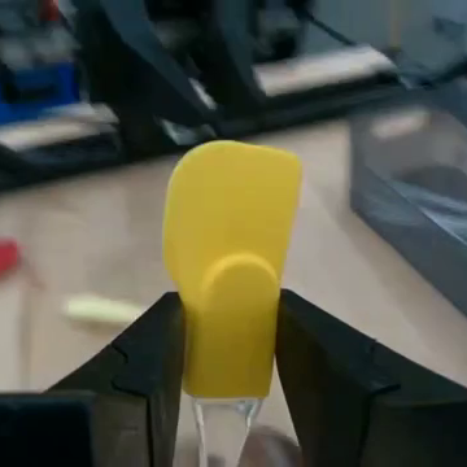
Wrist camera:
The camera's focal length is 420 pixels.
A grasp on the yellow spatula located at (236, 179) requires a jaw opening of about 26 mm.
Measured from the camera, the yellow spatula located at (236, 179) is 91 mm away.
